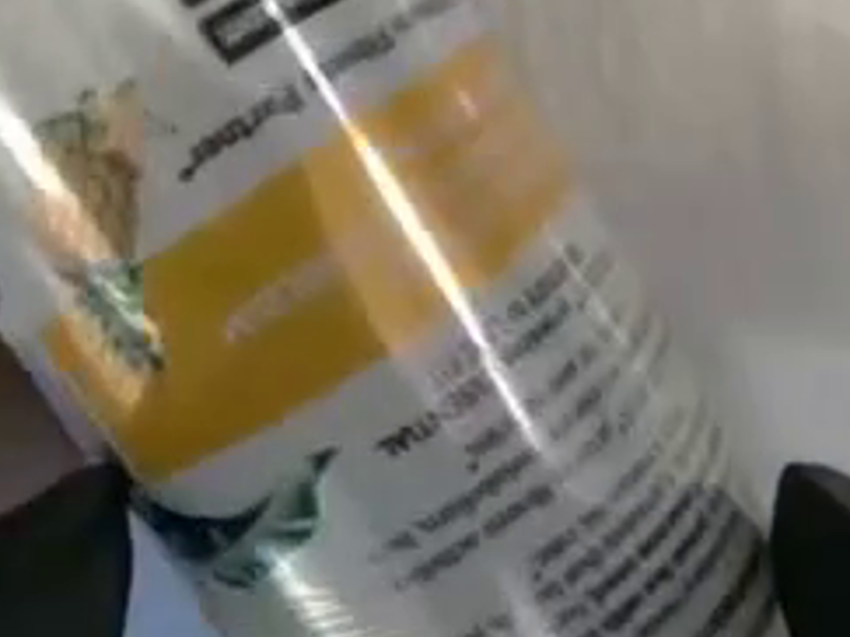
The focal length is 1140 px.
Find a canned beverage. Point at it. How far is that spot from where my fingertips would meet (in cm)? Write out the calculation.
Where the fingertips would meet: pixel (474, 514), depth ≈ 10.9 cm
Canned beverage: pixel (215, 155), depth ≈ 8.3 cm
Ahead = object depth − fingertip depth = 8.3 − 10.9 = -2.6 cm
Right of the fingertips ≈ -2.1 cm
Down from the fingertips ≈ -3.1 cm
Distance = √(ahead² + right² + down²) = √((-2.6)² + (-2.1)² + (-3.1)²) = 4.6 cm
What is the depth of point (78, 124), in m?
0.08
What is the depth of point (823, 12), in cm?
12.2
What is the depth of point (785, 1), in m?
0.12
